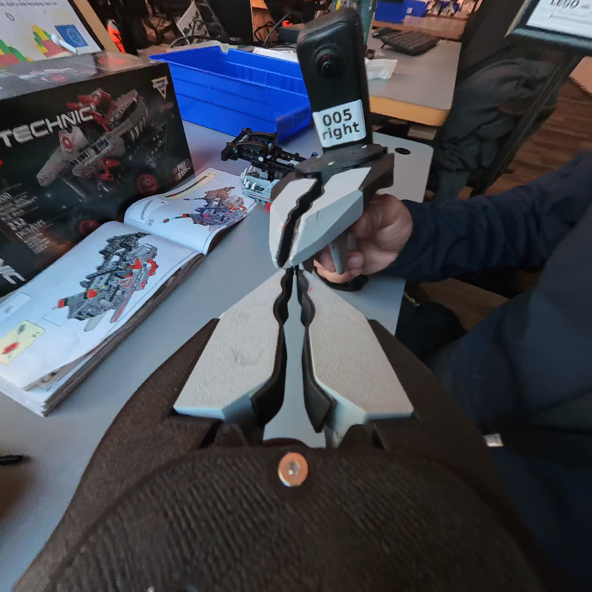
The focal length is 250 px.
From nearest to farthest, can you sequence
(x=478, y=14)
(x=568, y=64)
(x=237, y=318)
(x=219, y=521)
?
(x=219, y=521) < (x=237, y=318) < (x=568, y=64) < (x=478, y=14)

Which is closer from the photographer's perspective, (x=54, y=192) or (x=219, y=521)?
(x=219, y=521)

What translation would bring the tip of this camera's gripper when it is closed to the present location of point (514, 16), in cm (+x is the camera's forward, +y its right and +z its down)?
(81.7, 85.1, -107.7)

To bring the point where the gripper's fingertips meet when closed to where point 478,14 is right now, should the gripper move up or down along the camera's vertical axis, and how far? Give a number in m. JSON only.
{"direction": "up", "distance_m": 1.786}

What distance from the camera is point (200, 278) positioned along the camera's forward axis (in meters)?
0.282

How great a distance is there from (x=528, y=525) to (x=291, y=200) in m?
0.246

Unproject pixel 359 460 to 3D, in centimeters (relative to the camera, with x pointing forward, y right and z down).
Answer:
(5.1, 1.3, 3.4)

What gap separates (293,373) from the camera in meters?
0.223

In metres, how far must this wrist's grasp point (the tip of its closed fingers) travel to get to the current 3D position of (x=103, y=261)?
0.237

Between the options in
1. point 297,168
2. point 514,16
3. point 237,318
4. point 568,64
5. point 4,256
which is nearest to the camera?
point 237,318

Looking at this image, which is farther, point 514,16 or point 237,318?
point 514,16

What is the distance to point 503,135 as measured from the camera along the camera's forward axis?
0.938 metres

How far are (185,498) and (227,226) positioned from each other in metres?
0.315

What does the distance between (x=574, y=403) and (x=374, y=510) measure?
192 mm

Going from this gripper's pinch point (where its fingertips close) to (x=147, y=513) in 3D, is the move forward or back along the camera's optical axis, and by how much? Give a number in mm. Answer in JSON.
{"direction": "back", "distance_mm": 108}

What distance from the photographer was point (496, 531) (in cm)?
4.3

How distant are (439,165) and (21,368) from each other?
1279mm

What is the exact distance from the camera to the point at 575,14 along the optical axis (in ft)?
1.523

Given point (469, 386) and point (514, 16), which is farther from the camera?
point (514, 16)

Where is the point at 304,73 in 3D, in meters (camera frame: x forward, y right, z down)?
(0.182, 0.006, -0.163)

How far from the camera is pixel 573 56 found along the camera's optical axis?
51.1cm

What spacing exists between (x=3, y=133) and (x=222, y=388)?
30.0 cm

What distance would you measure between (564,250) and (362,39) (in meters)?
0.219

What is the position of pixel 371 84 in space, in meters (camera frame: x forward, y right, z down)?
(0.616, 0.186, -0.526)

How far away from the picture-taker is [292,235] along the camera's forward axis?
140 mm

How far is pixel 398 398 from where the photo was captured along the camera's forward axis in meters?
0.068

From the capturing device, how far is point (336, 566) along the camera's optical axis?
39 mm
